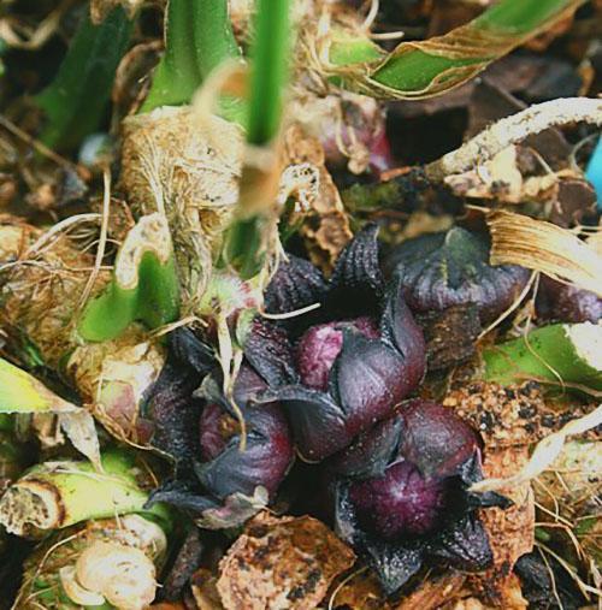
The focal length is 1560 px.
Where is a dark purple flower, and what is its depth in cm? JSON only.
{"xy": [336, 348], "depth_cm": 18.9}
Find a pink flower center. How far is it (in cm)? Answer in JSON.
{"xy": [400, 502], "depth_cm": 18.6}
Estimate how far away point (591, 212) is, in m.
0.230
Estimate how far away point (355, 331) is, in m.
0.186
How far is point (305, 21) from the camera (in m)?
0.221
